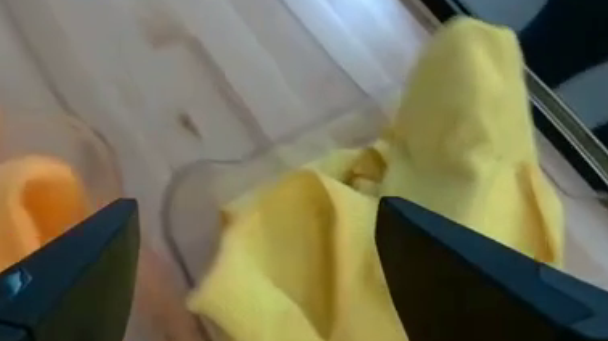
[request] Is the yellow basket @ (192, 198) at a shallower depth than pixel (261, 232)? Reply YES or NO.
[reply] NO
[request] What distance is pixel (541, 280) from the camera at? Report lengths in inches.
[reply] 3.1
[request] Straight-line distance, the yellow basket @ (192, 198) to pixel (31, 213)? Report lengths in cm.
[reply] 12.9
